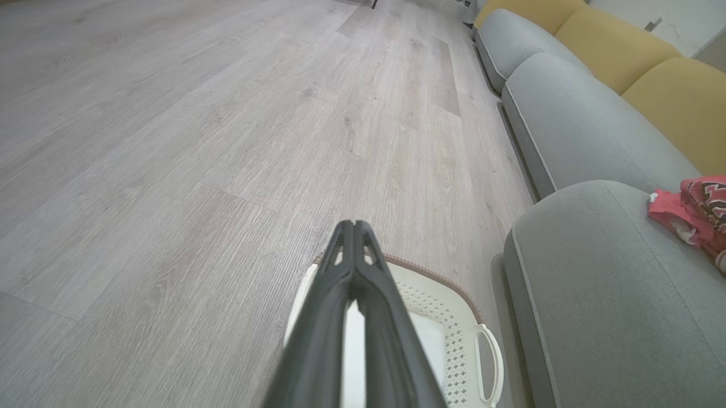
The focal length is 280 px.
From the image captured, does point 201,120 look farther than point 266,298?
Yes

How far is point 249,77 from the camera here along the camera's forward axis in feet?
2.957

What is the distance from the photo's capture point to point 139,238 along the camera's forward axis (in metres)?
0.477

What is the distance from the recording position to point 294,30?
1.279 m

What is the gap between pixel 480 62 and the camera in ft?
7.168

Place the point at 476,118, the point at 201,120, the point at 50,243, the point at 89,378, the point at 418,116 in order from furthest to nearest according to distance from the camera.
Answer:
the point at 476,118, the point at 418,116, the point at 201,120, the point at 50,243, the point at 89,378

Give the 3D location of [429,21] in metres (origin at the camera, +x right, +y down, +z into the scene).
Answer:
(0.635, -1.589, 2.500)

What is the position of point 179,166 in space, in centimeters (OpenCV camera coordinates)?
(-39.5, -6.2, 60.0)

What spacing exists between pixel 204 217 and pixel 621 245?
76.0cm

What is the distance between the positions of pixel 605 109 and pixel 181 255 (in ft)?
4.500

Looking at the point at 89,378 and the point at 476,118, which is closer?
the point at 89,378

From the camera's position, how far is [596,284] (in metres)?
0.451

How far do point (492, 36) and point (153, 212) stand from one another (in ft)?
7.985

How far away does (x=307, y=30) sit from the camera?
4.346ft

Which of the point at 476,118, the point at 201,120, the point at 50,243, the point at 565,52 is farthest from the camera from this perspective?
the point at 565,52

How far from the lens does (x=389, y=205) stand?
75.5cm

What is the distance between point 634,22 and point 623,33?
625 mm

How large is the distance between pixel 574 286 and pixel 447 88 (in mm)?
1285

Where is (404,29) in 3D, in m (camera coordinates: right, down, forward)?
(0.320, -1.212, 2.005)

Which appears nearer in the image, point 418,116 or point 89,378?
point 89,378

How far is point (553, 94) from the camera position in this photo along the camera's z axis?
1.164 m

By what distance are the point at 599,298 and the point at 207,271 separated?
66.4 centimetres

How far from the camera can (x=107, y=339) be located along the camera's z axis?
1.231ft
